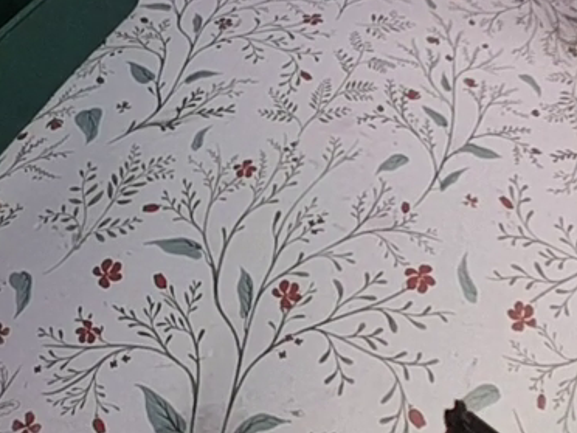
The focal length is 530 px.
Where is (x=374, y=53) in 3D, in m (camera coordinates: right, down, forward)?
(0.070, -0.127, 0.402)

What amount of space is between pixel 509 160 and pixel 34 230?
0.308 m

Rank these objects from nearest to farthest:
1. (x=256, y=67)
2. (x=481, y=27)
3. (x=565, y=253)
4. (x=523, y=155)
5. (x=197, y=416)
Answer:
(x=197, y=416) → (x=565, y=253) → (x=523, y=155) → (x=256, y=67) → (x=481, y=27)

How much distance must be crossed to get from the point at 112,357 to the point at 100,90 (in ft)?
0.664

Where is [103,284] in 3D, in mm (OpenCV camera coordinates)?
(-97, 37, 265)

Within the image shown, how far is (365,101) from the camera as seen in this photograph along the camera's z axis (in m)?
0.366

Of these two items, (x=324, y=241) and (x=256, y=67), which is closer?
(x=324, y=241)

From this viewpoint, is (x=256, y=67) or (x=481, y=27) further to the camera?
(x=481, y=27)

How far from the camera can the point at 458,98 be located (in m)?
0.376

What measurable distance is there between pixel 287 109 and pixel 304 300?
0.472 feet

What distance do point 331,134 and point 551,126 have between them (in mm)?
176

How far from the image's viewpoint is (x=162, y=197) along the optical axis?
0.302 meters

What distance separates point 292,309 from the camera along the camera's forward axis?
10.51 inches

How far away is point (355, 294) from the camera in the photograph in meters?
0.275

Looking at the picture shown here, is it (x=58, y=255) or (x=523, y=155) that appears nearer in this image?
(x=58, y=255)

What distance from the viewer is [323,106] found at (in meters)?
0.359

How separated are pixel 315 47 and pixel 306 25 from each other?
3.1 centimetres

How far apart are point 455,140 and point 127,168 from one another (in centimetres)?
21.8

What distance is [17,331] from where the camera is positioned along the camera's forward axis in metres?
0.243

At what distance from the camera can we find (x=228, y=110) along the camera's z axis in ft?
1.151

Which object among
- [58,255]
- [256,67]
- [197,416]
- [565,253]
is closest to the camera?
[197,416]

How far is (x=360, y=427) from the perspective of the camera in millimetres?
233

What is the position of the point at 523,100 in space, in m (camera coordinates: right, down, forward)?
(0.187, -0.087, 0.383)
